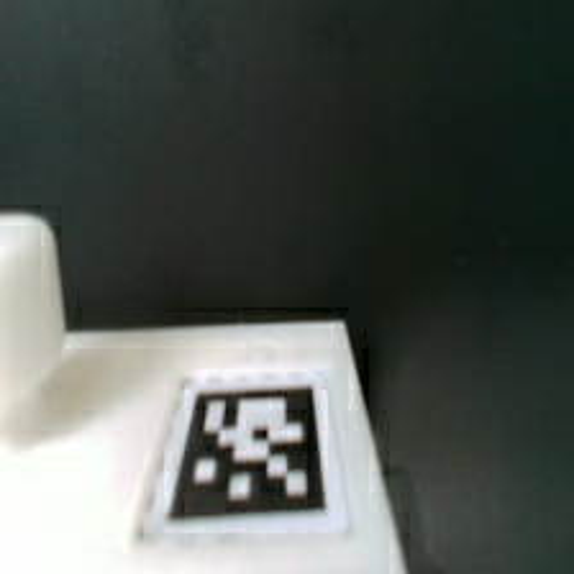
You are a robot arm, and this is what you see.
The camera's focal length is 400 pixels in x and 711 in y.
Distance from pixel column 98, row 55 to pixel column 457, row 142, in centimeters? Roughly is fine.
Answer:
8 cm
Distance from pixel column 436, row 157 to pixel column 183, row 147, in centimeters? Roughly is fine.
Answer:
6 cm
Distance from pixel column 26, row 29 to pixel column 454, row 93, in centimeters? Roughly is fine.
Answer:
9 cm
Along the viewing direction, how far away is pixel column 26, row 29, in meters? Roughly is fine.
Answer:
0.09 m
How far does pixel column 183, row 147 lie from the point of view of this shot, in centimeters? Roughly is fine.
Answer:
9 cm
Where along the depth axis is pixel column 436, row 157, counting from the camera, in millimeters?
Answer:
90 mm
